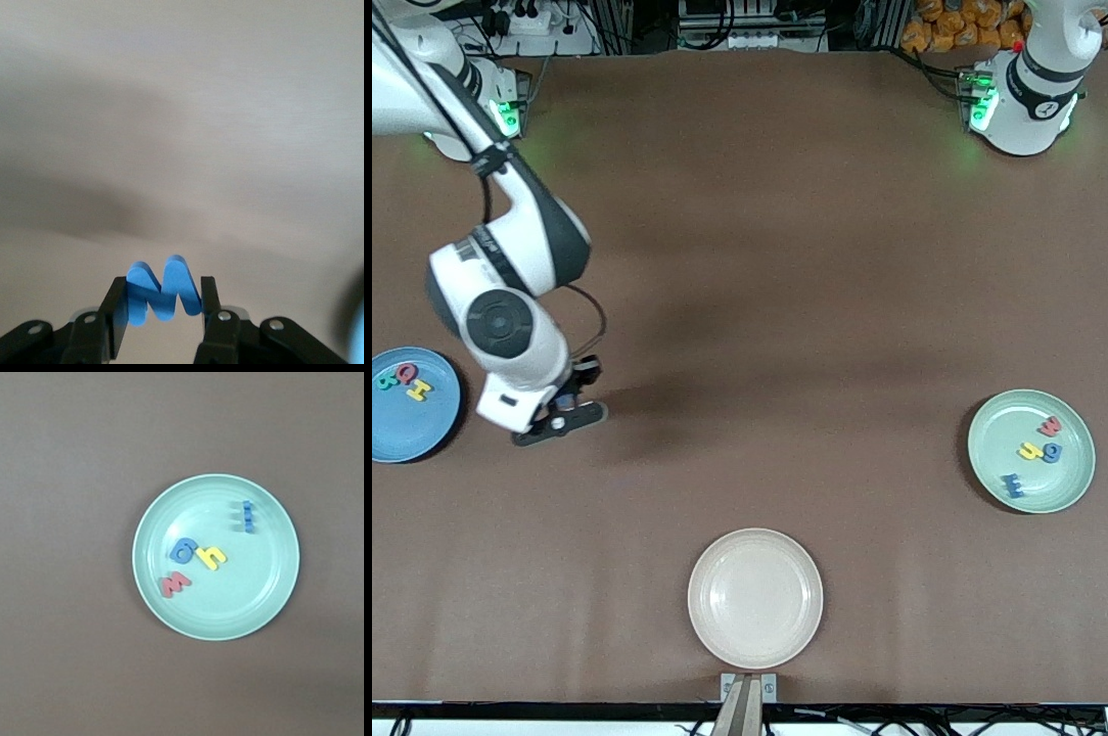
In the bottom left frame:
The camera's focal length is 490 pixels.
Q: How broad is the green plate at (263,509)? In metres, please. Roughly is fine. Digits only.
A: 0.20
Q: For this image, determine the depth of the green plate at (263,509). In metres, please. Roughly is fine. Digits only.
A: 0.60
